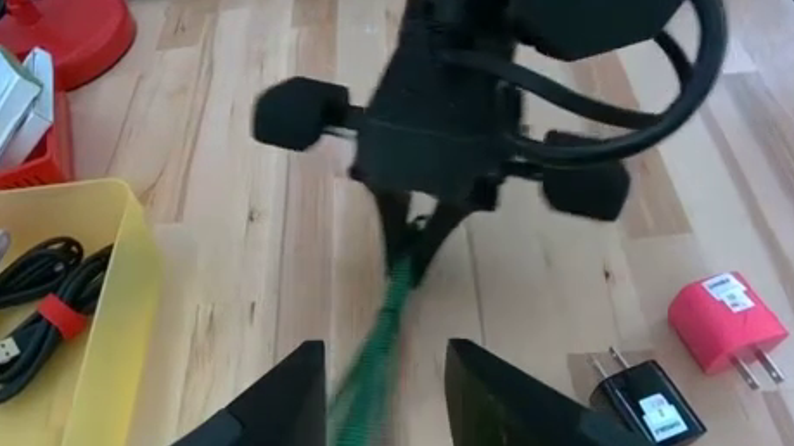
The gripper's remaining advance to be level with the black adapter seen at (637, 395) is 5 inches.
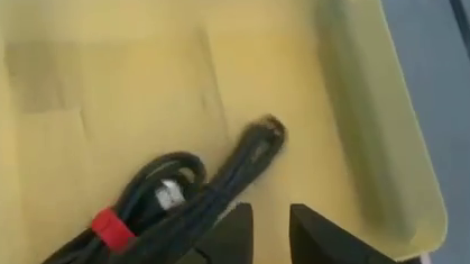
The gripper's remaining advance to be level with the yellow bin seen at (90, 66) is 6 inches.
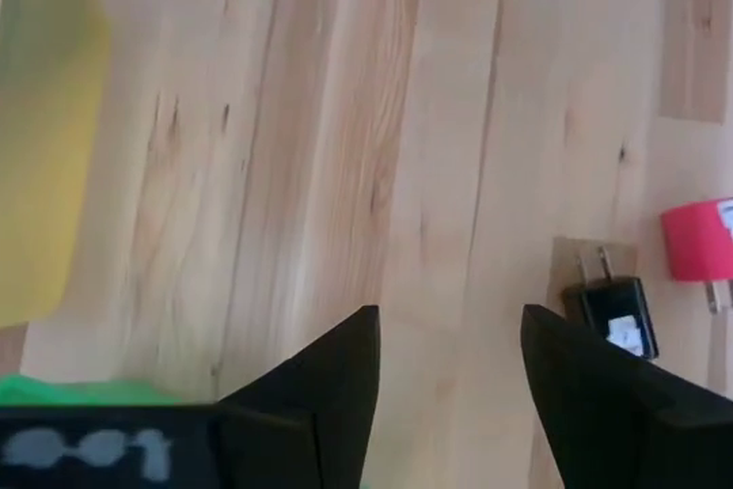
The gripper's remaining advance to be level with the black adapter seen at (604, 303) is 3 inches.
